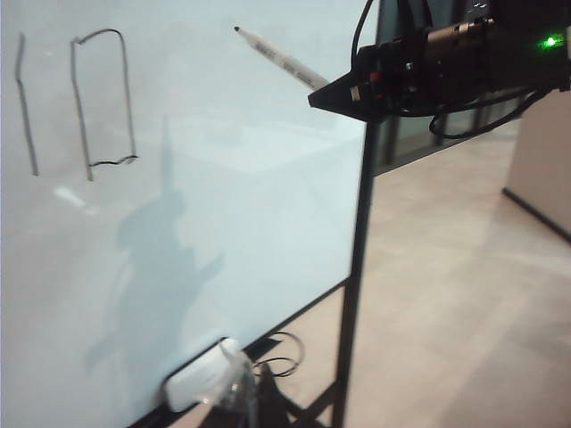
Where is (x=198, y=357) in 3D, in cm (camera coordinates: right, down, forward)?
(-14.9, 22.3, 63.7)

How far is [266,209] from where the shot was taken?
2.192ft

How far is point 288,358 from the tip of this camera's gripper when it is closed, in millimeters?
1650

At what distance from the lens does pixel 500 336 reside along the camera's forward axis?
178.3 centimetres

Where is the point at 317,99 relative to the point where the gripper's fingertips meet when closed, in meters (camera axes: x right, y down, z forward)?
(0.031, -0.142, 0.271)

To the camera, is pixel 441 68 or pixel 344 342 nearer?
pixel 441 68

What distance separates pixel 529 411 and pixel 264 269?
50.30 inches

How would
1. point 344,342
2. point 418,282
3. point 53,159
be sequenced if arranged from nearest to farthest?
point 53,159
point 344,342
point 418,282

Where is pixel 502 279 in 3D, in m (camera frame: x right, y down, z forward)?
(1.138, 0.351, 2.212)

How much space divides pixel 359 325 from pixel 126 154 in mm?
1578

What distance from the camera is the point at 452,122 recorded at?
4.66 meters

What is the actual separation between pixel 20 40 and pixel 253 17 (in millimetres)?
283

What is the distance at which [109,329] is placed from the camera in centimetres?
50.8

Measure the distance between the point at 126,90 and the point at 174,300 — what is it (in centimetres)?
29.0

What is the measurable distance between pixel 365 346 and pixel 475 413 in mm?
467

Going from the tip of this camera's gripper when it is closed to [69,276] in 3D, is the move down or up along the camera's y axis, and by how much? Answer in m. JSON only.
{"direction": "down", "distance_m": 0.030}

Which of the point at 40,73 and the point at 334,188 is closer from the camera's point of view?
the point at 40,73

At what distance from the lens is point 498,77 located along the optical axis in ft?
0.93

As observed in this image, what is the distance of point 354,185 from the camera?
865 mm

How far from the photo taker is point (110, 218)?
0.47 meters

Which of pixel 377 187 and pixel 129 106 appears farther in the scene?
pixel 377 187

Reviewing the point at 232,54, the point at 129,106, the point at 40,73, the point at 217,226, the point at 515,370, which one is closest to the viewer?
the point at 40,73

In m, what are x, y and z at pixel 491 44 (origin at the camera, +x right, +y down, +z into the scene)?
(0.136, -0.118, 0.280)

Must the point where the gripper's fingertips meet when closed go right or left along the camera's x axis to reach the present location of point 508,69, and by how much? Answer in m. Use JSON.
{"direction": "right", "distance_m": 0.156}

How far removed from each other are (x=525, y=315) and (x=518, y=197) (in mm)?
1514

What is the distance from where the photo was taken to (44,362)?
45.6 cm

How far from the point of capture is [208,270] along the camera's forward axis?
60.8 centimetres
